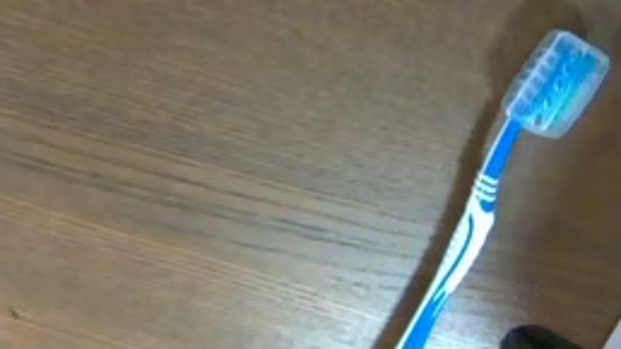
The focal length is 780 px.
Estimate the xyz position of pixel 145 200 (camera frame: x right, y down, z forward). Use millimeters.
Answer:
(-65, 11, 306)

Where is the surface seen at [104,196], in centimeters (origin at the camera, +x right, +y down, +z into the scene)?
(-8.1, 0.9, 30.2)

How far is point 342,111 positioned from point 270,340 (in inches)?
4.14

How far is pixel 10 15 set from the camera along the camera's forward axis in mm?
266

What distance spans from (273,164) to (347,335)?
0.086m

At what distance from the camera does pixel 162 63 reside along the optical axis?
0.934ft

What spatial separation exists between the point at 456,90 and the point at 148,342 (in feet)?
0.530

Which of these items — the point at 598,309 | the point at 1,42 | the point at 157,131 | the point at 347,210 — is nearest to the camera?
the point at 1,42

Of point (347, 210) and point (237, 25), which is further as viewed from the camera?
point (347, 210)

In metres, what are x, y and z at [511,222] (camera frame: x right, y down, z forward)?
(0.077, 0.018, 0.339)

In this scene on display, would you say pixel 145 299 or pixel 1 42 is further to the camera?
pixel 145 299

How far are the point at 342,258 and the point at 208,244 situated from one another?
2.17 inches

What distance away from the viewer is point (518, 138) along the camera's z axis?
0.325 m

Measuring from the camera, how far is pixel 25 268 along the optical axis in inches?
12.15

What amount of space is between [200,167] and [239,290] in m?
0.058

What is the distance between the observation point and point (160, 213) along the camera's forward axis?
31.0 centimetres

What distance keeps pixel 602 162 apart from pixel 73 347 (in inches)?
8.87

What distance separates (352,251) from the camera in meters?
0.332

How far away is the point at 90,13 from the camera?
0.891ft

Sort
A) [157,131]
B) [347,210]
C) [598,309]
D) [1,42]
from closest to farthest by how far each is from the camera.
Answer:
[1,42]
[157,131]
[347,210]
[598,309]

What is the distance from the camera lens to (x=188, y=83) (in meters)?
0.290

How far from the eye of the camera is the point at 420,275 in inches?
13.47

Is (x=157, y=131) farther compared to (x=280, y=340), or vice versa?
(x=280, y=340)
